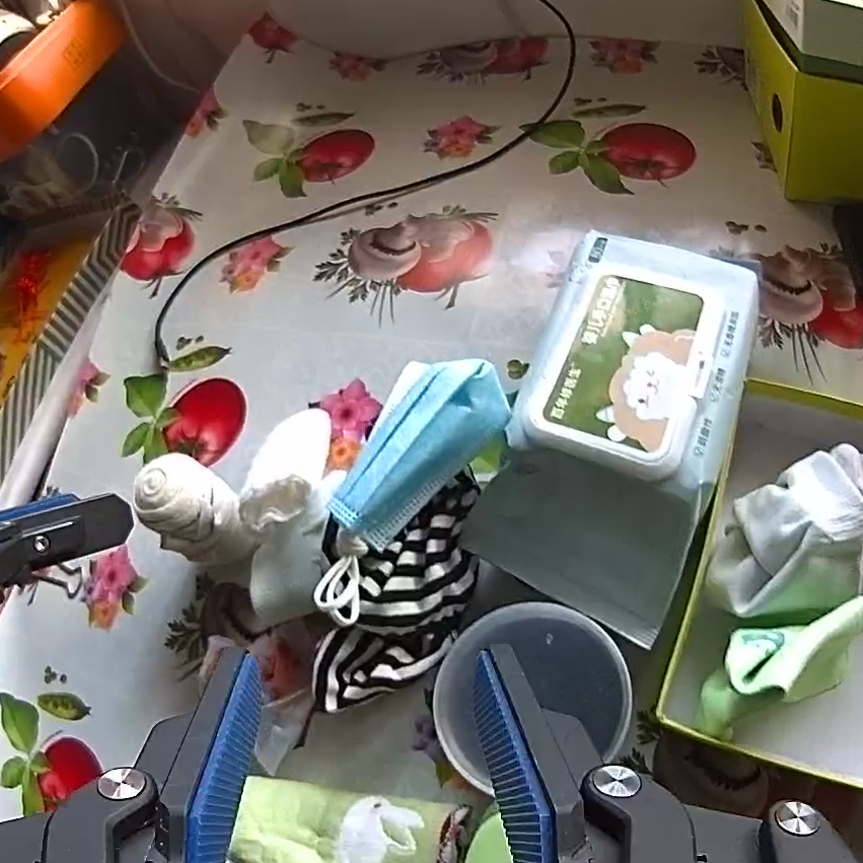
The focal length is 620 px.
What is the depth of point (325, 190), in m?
0.44
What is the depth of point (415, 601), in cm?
25.3
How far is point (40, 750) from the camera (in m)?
0.36
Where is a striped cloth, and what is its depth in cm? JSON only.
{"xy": [416, 583], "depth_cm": 25.6}
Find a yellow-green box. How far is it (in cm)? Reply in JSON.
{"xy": [839, 139], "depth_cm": 23.0}
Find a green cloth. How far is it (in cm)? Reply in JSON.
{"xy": [382, 858], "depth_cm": 22.3}
